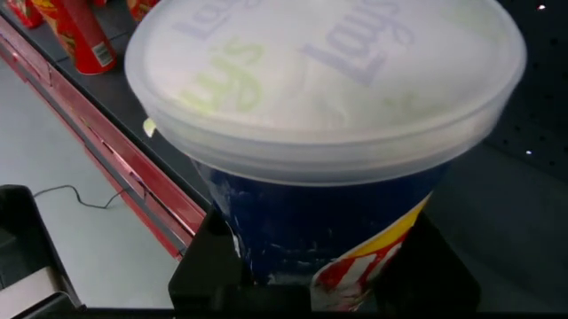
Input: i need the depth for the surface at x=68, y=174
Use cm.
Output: Estimated at 144.6 centimeters.
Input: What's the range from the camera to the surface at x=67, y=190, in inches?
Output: The depth is 54.9 inches.
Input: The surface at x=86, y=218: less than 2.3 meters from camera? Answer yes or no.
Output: Yes
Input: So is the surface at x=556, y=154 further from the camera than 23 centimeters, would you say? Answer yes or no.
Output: Yes
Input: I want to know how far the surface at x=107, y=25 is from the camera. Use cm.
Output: About 57.5 centimeters from the camera.
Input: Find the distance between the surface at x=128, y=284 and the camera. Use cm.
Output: Maybe 112.3 centimeters.
